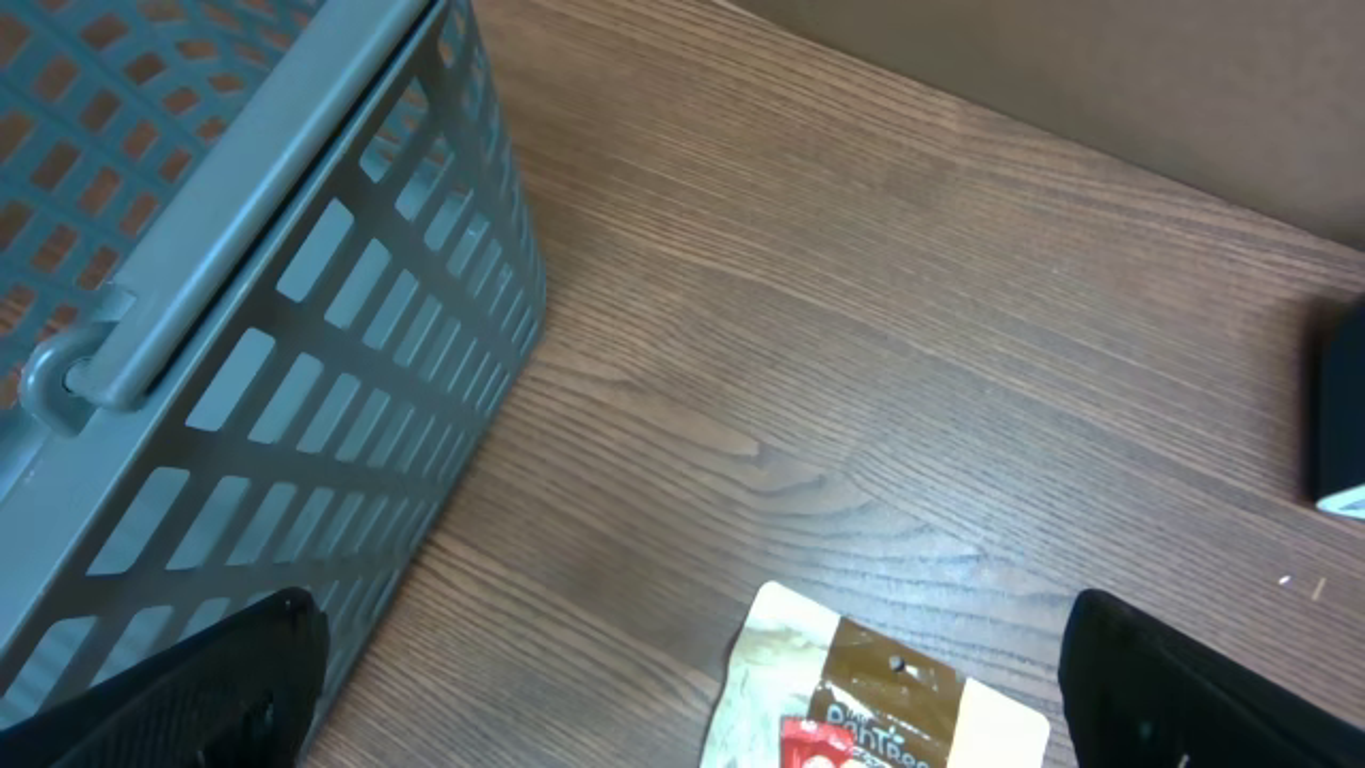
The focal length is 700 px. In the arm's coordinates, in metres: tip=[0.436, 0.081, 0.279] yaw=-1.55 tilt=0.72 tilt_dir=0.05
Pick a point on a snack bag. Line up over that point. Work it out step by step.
Snack bag: pixel (826, 673)
Where the gripper would land: (694, 590)
Error right in the picture ≈ 0.067 m
Error up in the picture ≈ -0.039 m
Picture right, in the arm's axes = (cos(yaw), sin(yaw)) = (cos(-1.55), sin(-1.55)) = (0.021, -1.000)
Picture up, in the arm's axes = (-sin(yaw), cos(yaw)) = (1.000, 0.021)
Move = error right × picture right + error up × picture up = 0.067 × (0.021, -1.000) + (-0.039) × (1.000, 0.021) = (-0.038, -0.068) m
New position = tip + move = (0.436, 0.081) + (-0.038, -0.068) = (0.398, 0.013) m
Distance to move = √((-0.038)² + (-0.068)²) = 0.078 m
Already lined up (within 0.02 m)? 0.078 ≥ 0.02, so no
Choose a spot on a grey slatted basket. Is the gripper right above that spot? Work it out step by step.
Grey slatted basket: pixel (263, 393)
Where the gripper would land: (694, 590)
Error right in the picture ≈ -0.108 m
Error up in the picture ≈ 0.051 m
Picture right, in the arm's axes = (cos(yaw), sin(yaw)) = (cos(-1.55), sin(-1.55)) = (0.021, -1.000)
Picture up, in the arm's axes = (-sin(yaw), cos(yaw)) = (1.000, 0.021)
Move = error right × picture right + error up × picture up = -0.108 × (0.021, -1.000) + 0.051 × (1.000, 0.021) = (0.049, 0.109) m
New position = tip + move = (0.436, 0.081) + (0.049, 0.109) = (0.485, 0.190) m
Distance to move = √(0.049² + 0.109²) = 0.120 m
Lined up (within 0.02 m)? 0.120 ≥ 0.02, so no
